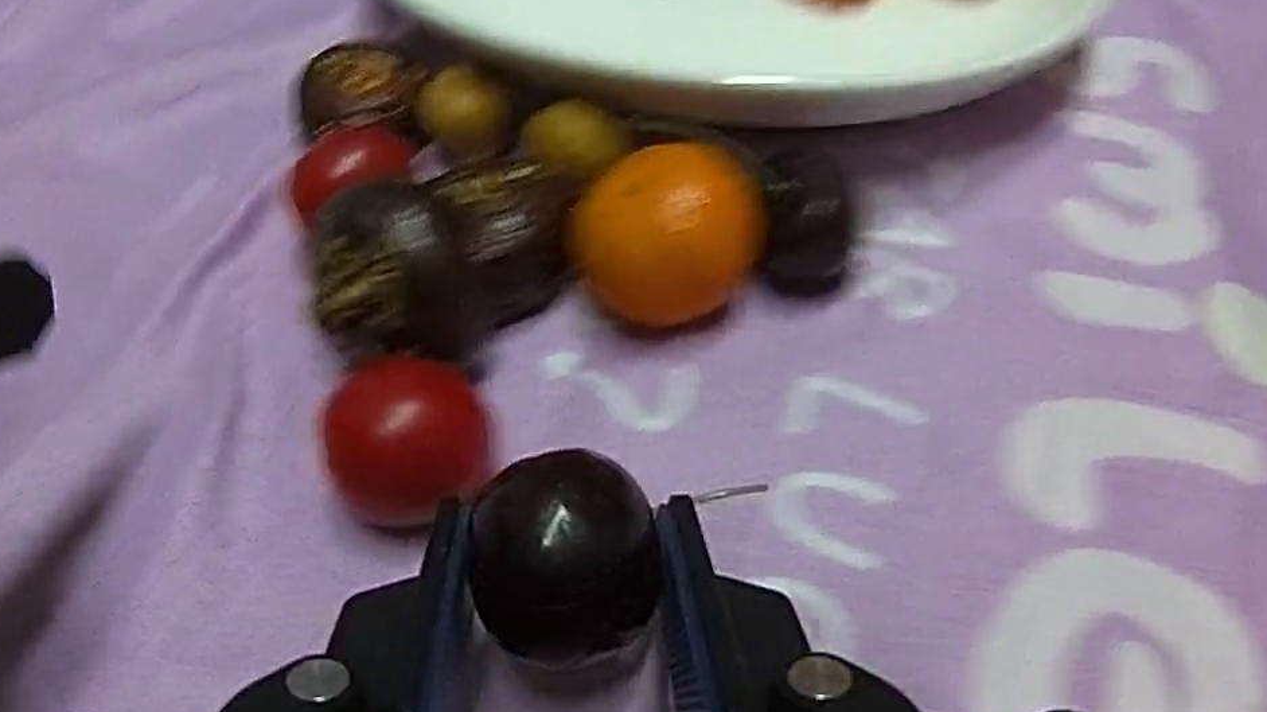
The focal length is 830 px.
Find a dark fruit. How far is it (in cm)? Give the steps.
Position in the image: (564, 543)
Edge pixels: (544, 454), (581, 661)
Size in the image = √((581 − 544)² + (661 − 454)²) = 210 px
Real size ≈ 2.9 cm
Distance = focal length × real size / size in the image = 830 × 2.9 / 210 = 11.5 cm
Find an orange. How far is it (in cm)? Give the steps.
Position in the image: (667, 233)
Edge pixels: (589, 288), (753, 179)
Size in the image = √((753 − 589)² + (288 − 179)²) = 197 px
Real size ≈ 4.0 cm
Distance = focal length × real size / size in the image = 830 × 4.0 / 197 = 16.9 cm
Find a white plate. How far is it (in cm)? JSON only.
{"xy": [646, 3], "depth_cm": 24.5}
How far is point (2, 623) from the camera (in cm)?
13.5
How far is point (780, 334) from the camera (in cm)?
17.3
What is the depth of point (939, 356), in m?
0.166
